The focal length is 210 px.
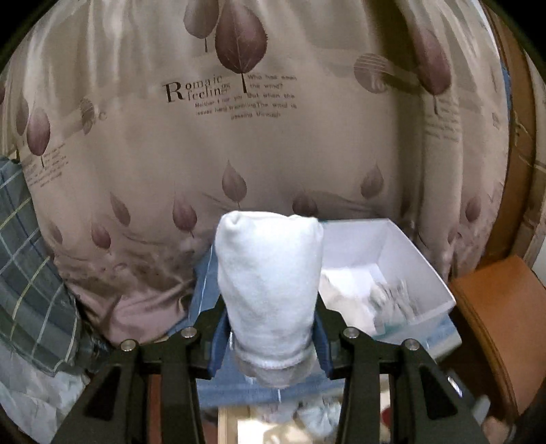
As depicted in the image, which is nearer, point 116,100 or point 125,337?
point 116,100

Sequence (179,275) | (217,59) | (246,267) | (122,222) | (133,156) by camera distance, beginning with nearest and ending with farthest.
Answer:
1. (246,267)
2. (217,59)
3. (133,156)
4. (122,222)
5. (179,275)

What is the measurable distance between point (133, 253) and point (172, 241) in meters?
0.13

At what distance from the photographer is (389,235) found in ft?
1.23

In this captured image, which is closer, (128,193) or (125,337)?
(128,193)

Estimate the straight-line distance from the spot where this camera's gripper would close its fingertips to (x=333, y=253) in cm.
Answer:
30.9

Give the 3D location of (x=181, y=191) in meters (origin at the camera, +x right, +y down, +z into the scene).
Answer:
(-0.190, -0.094, 0.417)

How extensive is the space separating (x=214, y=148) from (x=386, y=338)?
40.5cm

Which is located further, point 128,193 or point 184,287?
point 184,287

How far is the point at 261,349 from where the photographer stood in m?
0.09

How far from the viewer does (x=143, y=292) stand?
58.2cm

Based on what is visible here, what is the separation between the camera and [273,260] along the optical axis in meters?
0.08

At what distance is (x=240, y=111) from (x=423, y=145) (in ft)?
1.18

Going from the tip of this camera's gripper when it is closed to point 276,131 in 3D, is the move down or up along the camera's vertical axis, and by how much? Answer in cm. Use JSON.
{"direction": "up", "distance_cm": 21.7}

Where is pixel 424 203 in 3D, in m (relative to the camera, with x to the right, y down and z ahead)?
(0.338, -0.070, 0.366)

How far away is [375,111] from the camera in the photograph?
0.30 m

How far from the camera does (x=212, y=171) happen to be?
0.40 metres

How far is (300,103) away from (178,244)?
42.6 cm

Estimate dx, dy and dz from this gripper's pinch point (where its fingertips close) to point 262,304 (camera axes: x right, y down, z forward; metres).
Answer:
(-0.003, -0.005, -0.044)

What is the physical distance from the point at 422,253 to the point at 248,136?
1.576 ft

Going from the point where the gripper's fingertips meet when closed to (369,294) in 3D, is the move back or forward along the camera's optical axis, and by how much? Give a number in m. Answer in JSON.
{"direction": "forward", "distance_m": 0.212}

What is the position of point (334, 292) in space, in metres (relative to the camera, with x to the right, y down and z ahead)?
(0.098, 0.088, 0.299)

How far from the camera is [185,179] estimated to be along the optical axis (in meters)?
0.40

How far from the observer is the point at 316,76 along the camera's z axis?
267mm

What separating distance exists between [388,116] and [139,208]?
548 millimetres

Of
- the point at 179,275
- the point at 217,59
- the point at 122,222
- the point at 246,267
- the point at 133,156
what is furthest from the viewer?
the point at 179,275

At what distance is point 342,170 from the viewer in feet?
1.27
